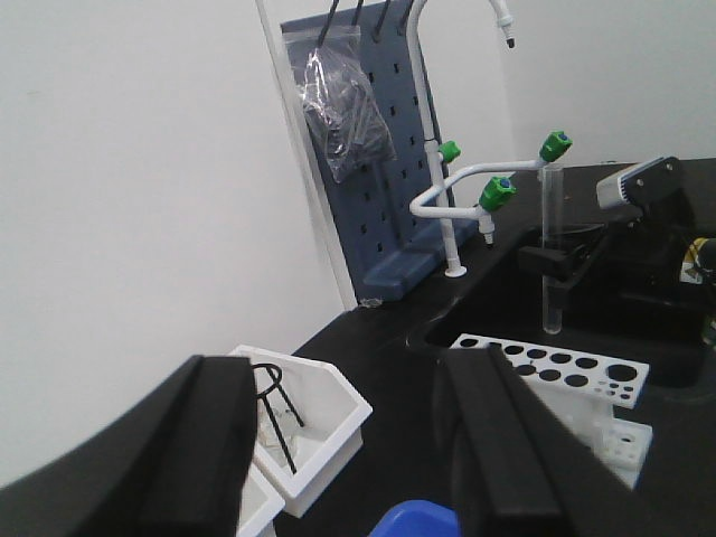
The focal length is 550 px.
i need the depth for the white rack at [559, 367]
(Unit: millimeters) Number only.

627

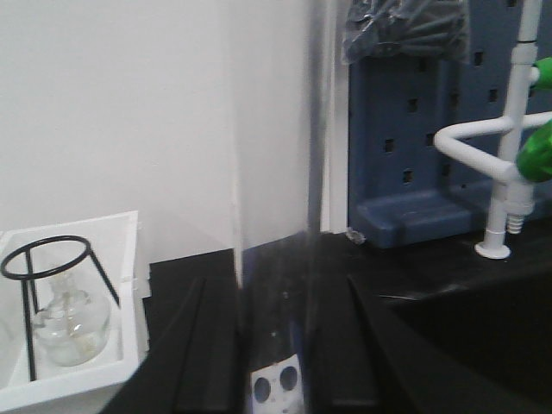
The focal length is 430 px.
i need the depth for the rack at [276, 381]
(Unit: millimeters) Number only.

96

